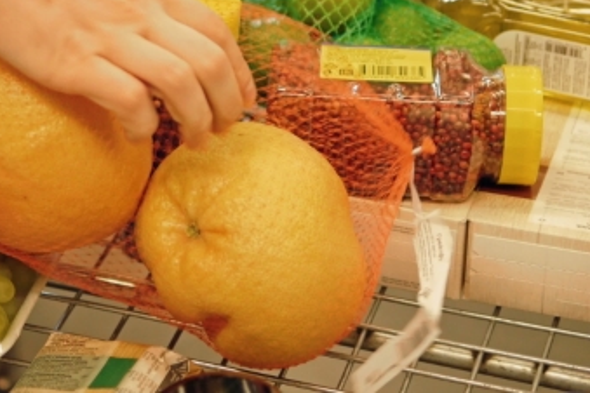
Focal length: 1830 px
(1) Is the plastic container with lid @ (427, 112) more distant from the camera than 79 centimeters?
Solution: Yep.
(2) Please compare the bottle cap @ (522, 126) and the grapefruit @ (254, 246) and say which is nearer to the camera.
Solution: The grapefruit.
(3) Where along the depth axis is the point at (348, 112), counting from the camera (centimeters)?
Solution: 100.2 centimeters.
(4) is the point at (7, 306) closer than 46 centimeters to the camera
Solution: Nope.
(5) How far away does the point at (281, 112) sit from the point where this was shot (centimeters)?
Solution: 101.4 centimeters.
